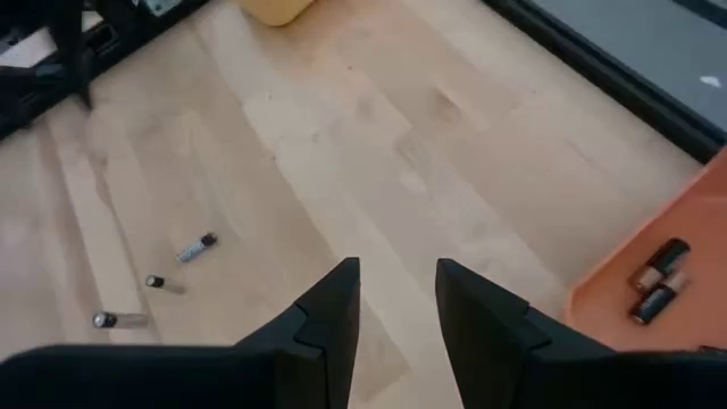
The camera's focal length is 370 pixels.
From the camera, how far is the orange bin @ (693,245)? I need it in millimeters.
283 millimeters, roughly.
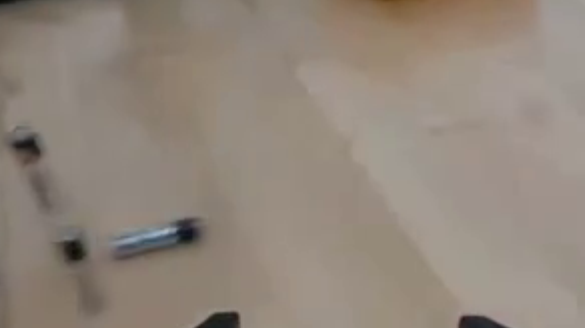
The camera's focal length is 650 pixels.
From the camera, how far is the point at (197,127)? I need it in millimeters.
394 millimeters, roughly.
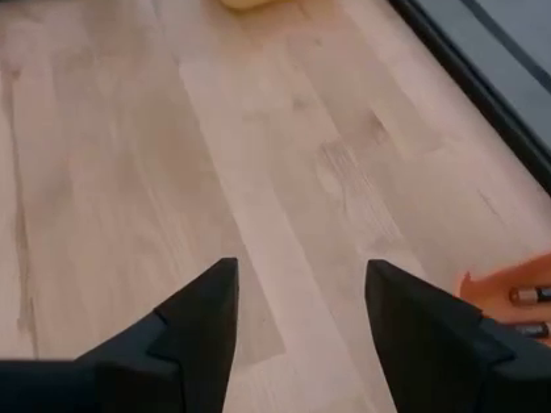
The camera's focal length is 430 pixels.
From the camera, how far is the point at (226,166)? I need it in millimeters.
431 millimeters, roughly.
